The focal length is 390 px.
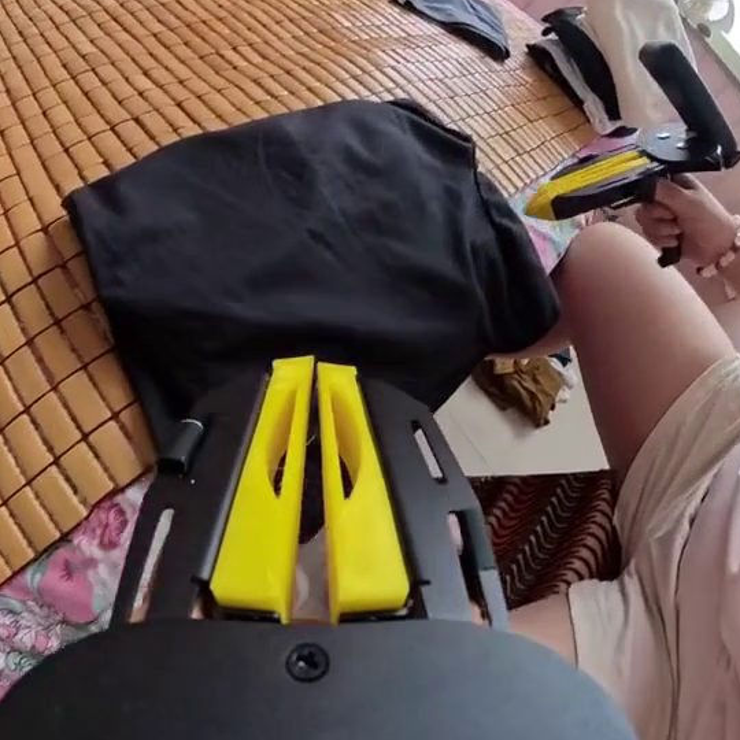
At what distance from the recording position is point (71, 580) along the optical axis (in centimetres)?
19.5

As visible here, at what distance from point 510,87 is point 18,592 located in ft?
3.272

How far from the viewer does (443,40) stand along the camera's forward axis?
0.590 metres

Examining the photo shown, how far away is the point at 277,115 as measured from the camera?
34.1 centimetres

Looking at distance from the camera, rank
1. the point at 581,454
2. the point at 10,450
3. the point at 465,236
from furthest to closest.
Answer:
the point at 581,454
the point at 465,236
the point at 10,450

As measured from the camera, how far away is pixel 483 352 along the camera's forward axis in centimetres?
42.0

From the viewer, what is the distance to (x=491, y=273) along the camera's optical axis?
40.5cm

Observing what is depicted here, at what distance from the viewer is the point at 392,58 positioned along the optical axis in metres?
0.499

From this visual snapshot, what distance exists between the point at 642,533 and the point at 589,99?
895mm

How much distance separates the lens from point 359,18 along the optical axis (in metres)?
0.517

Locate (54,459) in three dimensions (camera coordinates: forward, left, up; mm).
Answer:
(208, 219, -66)

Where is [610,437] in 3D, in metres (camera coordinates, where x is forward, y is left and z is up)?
(0.472, -0.330, -0.092)

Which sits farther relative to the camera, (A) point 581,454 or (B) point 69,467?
(A) point 581,454

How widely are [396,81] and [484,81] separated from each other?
229mm

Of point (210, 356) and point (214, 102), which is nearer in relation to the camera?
point (210, 356)

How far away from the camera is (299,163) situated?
0.335m

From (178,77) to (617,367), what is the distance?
0.672 metres

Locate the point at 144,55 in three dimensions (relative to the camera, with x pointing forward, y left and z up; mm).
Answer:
(334, 274, 404)

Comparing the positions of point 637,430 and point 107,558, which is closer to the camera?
point 107,558

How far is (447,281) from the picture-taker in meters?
0.373

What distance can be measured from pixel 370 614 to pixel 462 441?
1034mm

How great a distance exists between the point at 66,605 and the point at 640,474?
0.569 metres

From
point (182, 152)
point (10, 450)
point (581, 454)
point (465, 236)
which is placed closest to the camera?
point (10, 450)
